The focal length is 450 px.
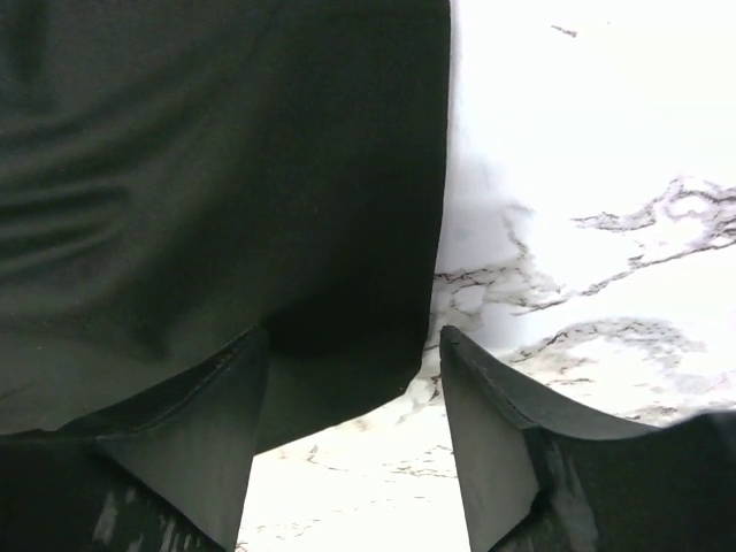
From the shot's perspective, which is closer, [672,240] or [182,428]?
[182,428]

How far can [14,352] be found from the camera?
17.0 centimetres

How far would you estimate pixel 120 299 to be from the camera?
0.489ft

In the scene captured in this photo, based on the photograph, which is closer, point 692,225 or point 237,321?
point 692,225

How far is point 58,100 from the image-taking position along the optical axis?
127 millimetres

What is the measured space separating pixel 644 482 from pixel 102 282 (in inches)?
6.17

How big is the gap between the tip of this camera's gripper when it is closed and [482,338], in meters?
0.043

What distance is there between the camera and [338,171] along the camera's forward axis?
0.125m

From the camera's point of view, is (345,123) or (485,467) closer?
(485,467)

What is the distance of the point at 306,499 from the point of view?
203mm

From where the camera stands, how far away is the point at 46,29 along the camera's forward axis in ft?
0.392

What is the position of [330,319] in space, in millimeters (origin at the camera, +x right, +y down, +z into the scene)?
(-13, 13, 149)

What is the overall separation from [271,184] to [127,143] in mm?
45

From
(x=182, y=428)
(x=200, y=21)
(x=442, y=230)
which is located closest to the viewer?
(x=182, y=428)

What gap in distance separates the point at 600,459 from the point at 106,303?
154mm

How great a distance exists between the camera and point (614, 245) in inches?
5.08

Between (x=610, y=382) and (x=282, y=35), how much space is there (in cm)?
14.5

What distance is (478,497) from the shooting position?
9.6cm

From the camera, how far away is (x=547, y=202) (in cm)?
12.6

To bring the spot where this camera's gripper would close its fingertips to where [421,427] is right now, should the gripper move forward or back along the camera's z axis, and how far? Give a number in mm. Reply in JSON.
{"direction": "forward", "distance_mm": 23}

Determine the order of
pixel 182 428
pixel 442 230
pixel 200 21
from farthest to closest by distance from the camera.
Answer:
pixel 442 230 → pixel 200 21 → pixel 182 428

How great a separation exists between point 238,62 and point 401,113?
4.4 cm

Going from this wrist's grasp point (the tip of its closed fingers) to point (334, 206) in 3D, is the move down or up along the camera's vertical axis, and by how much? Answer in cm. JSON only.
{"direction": "up", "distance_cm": 4.0}

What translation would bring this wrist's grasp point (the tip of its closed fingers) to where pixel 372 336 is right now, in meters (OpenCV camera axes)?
(0.006, 0.000, 0.003)

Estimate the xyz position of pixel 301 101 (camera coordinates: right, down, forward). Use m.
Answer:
(-0.018, -0.046, 0.117)

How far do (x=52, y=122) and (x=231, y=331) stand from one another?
0.271 ft

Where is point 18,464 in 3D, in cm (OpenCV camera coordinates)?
(-3.5, 1.9, 4.5)
